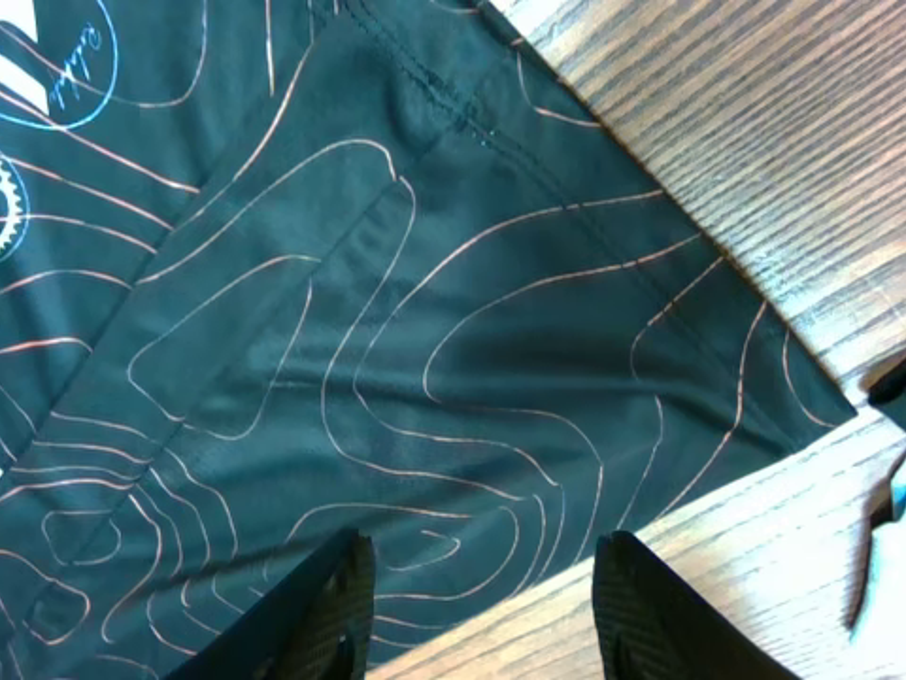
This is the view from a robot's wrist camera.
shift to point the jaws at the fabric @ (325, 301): 4.4 cm left / 0.9 cm up.
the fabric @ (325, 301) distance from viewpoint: 17.2 cm.
